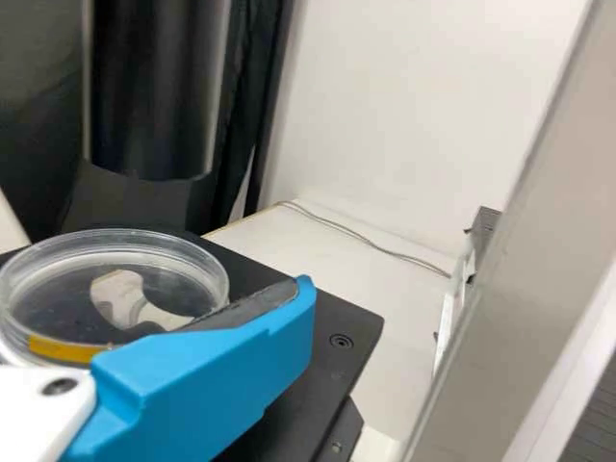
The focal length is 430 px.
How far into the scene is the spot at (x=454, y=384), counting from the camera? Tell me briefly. Close to 14.2cm.
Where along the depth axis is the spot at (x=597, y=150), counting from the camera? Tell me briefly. Approximately 10.2cm.
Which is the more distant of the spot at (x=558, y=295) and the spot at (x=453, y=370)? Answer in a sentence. The spot at (x=453, y=370) is the farther one.
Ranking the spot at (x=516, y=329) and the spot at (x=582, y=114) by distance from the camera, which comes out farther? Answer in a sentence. I'd go with the spot at (x=516, y=329).
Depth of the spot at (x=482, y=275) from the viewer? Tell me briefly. Somewhere near 13.0cm.
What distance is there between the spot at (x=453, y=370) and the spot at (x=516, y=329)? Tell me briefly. Around 2.5cm.
